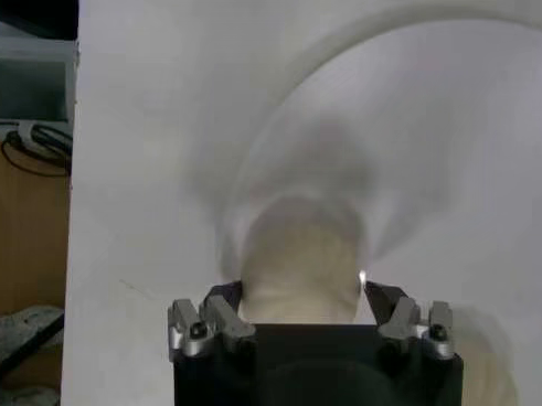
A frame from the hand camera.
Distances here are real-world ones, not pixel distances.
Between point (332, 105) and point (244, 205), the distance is 8.9cm.
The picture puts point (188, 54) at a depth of 25.7cm.
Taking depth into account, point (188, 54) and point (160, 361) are 22.2cm apart.
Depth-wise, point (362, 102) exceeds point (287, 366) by 10.5cm.
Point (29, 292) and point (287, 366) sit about 115.1cm from each other.
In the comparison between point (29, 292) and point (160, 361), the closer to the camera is point (160, 361).
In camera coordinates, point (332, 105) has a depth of 23.9cm.
